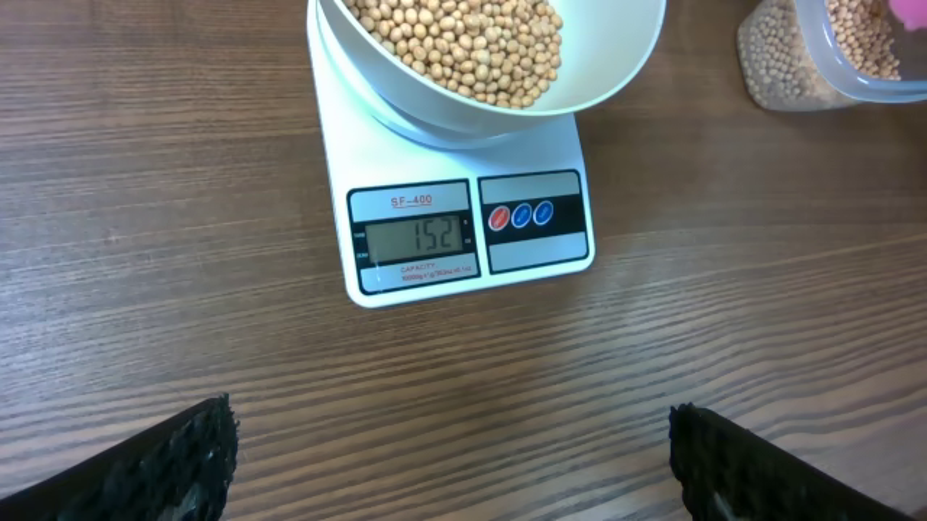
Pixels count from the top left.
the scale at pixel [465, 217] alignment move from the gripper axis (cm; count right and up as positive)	[+0.1, -2.2]
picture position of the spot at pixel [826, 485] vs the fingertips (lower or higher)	lower
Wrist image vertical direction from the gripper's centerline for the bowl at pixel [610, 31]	up
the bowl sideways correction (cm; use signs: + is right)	+7.6
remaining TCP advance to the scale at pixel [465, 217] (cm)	17.6
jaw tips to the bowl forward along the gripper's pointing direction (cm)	20.0
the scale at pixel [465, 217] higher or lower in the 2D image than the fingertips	higher
